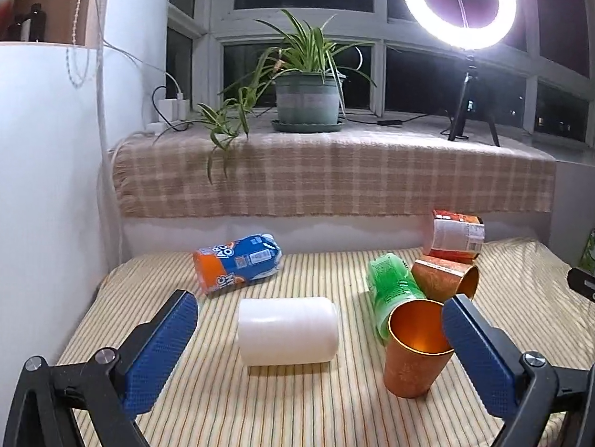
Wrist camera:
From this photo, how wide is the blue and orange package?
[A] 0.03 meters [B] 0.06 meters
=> [B] 0.06 meters
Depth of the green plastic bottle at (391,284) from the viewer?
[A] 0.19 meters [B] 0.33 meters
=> [B] 0.33 meters
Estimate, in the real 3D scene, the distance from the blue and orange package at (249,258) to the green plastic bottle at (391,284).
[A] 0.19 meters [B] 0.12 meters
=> [A] 0.19 meters
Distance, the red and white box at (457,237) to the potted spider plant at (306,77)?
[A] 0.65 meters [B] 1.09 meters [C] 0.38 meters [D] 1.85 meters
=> [C] 0.38 meters
